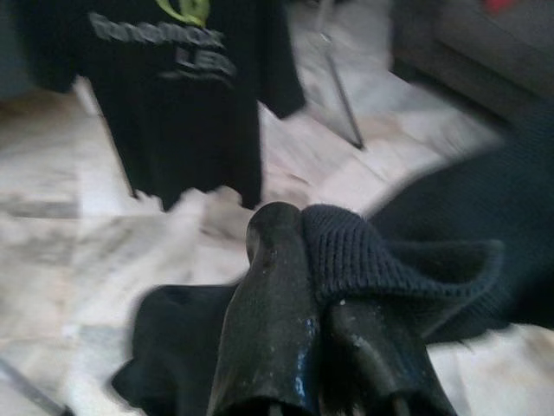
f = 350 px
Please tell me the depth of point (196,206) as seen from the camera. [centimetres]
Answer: 99.5 centimetres
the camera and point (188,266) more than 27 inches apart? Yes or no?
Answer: yes
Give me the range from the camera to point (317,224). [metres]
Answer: 0.074 metres
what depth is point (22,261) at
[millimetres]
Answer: 892 millimetres
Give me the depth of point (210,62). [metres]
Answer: 0.584 metres
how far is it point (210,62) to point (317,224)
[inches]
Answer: 22.9 inches
